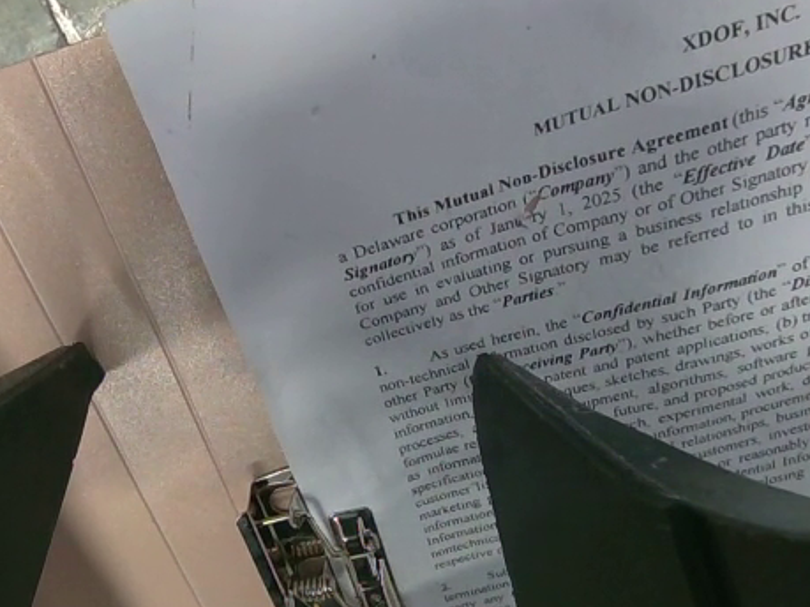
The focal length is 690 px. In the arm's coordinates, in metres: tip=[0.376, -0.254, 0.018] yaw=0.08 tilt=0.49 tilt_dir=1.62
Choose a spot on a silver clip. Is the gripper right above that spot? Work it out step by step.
Silver clip: pixel (329, 581)
Where the gripper would land: (277, 362)
Gap right in the image ≈ 0.012 m
Gap up in the image ≈ -0.062 m
Image right, in the arm's axes = (cos(yaw), sin(yaw)) = (cos(0.08), sin(0.08)) = (0.997, 0.080)
Image up, in the arm's axes = (-sin(yaw), cos(yaw)) = (-0.080, 0.997)
Move = gap right × image right + gap up × image up = 0.012 × (0.997, 0.080) + (-0.062) × (-0.080, 0.997) = (0.017, -0.061) m
New position = tip + move = (0.376, -0.254) + (0.017, -0.061) = (0.393, -0.315) m
Distance to move = √(0.017² + (-0.061)²) = 0.063 m
Lined up (within 0.02 m)? 0.063 ≥ 0.02, so no
